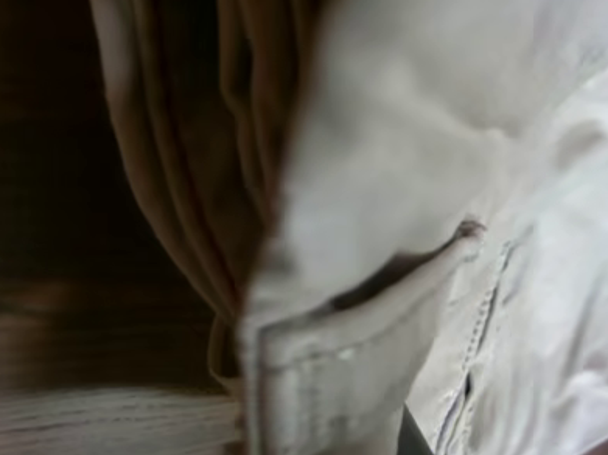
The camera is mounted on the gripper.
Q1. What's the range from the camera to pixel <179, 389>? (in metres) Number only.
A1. 0.183

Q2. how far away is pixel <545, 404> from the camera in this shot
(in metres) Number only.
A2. 0.355

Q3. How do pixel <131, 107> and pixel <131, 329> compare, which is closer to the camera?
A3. pixel <131, 107>

